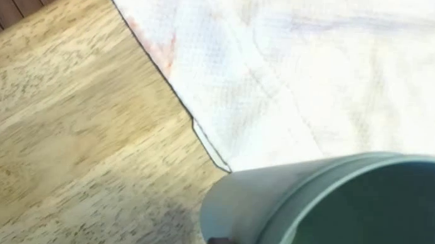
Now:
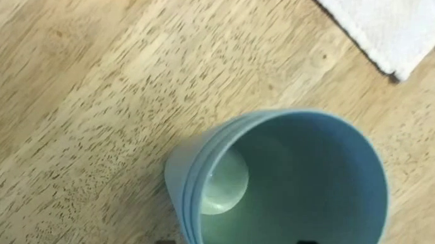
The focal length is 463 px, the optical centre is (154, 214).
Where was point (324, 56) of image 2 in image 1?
hidden
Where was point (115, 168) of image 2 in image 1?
out of view
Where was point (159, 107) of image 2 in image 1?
out of view
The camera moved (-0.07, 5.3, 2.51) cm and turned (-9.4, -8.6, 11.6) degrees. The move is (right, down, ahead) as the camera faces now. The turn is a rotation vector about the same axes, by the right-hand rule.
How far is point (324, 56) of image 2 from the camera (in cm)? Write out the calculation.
Same point in image 1: hidden, so can't triangulate
Estimated depth ≈ 34.5 cm
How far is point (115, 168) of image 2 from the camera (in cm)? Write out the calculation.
Same point in image 1: out of view, so can't triangulate
Estimated depth ≈ 34.1 cm
